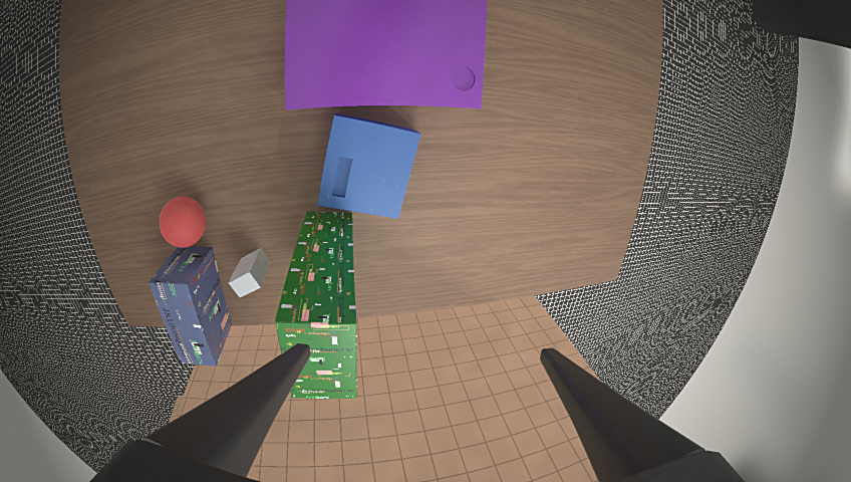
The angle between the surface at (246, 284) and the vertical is 90°.
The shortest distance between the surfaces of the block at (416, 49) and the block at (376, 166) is 1 cm.
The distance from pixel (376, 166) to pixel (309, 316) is 20 cm.
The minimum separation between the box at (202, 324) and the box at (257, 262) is 4 cm.
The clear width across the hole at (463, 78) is 3 cm.
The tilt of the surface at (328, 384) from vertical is 90°.
